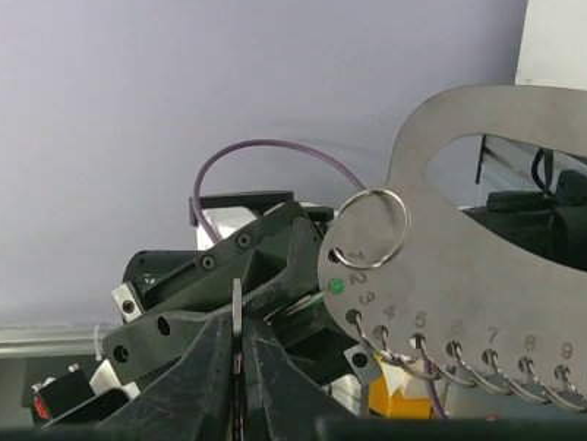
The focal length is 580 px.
> Estimate the true distance between point (160, 148) and point (391, 85). Report lengths in meters. Round it. Leave out the unit.
0.30
> Guess how far point (177, 59) is from the lens. Report lengths in meters. Round it. Leave out the unit.
0.68
> How do point (262, 236) and point (391, 85) compare, which is closer to the camera?
point (262, 236)
